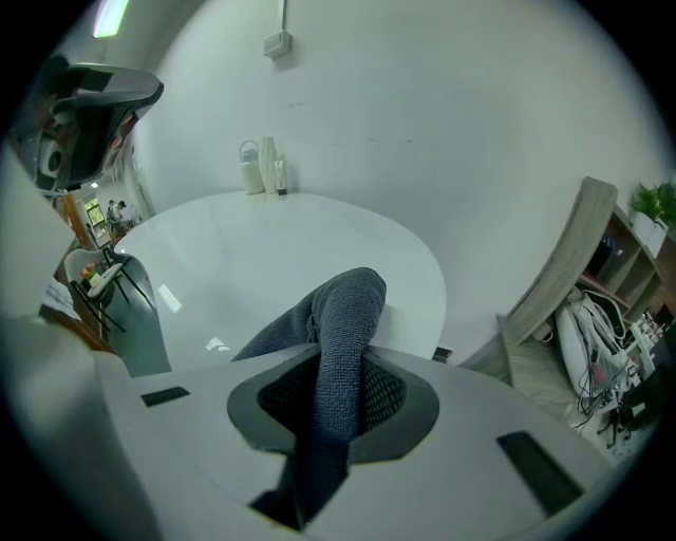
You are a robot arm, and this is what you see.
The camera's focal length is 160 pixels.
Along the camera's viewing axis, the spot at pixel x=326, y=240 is 10.8 inches out.
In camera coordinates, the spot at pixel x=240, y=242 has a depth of 10.7 inches.
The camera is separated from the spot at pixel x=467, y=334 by 24.1 inches.
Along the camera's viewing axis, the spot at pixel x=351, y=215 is 14.4 inches out.
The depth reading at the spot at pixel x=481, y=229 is 15.2 inches.
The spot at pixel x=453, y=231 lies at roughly 17.0 inches from the camera.
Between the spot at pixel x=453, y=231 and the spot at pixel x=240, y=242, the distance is 22.5 inches.
